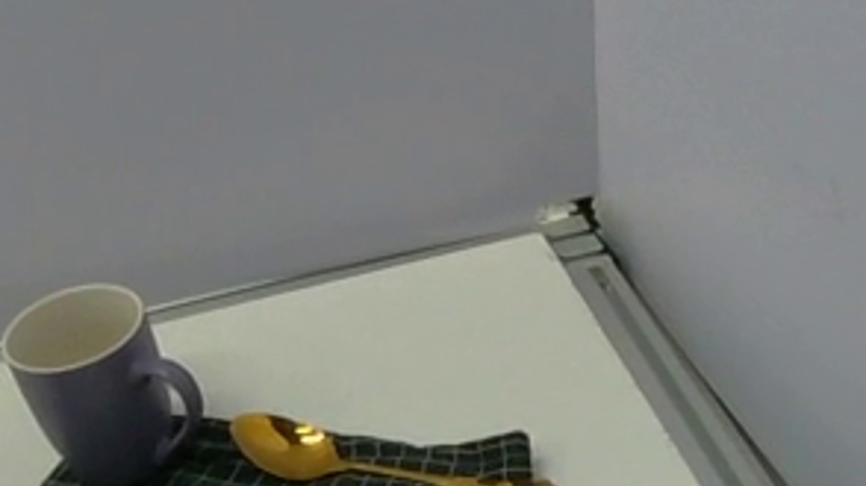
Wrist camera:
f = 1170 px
Is the mug at (89, 369) thinner than 5.8 centimeters in width? -> no
Moving the spoon at (284, 449) toward the mug at (89, 369): is that a move to the left or to the right in this view? -> left
To get the spoon at (284, 449) to the mug at (89, 369), which way does it have to go in the frame: down or up? -> up
